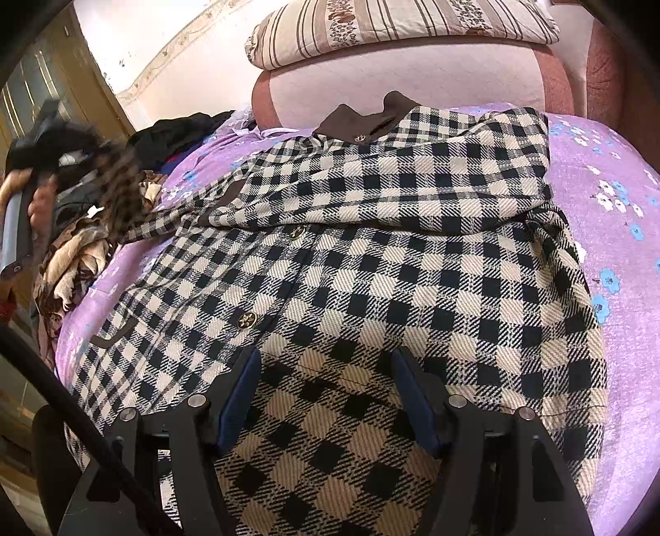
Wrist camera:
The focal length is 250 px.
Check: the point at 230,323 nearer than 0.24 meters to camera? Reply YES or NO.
YES
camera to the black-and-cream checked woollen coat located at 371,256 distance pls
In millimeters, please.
165
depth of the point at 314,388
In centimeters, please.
12
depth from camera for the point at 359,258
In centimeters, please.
17
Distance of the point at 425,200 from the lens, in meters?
0.16
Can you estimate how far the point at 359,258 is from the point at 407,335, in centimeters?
6
